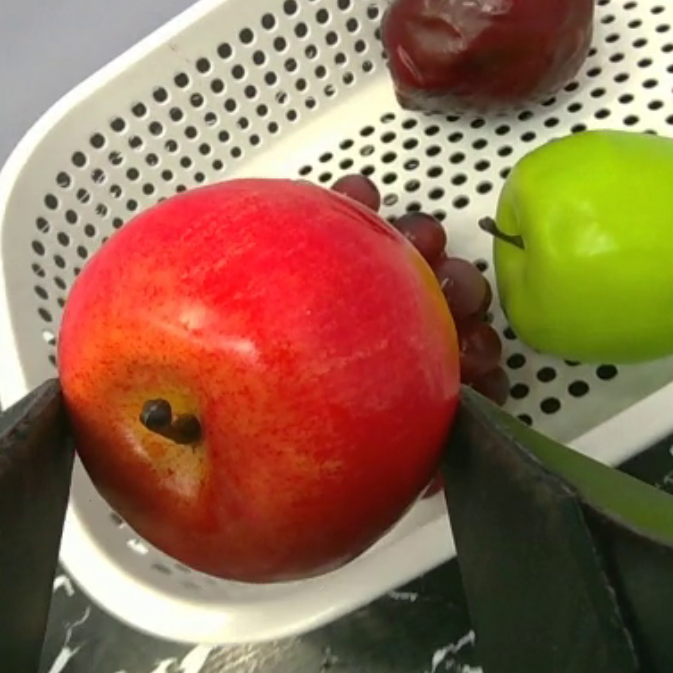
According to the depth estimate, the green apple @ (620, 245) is 20.6 cm from the camera.
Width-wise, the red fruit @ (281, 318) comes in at 7.0 cm.
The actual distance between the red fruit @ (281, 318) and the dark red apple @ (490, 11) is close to 21.3 cm.
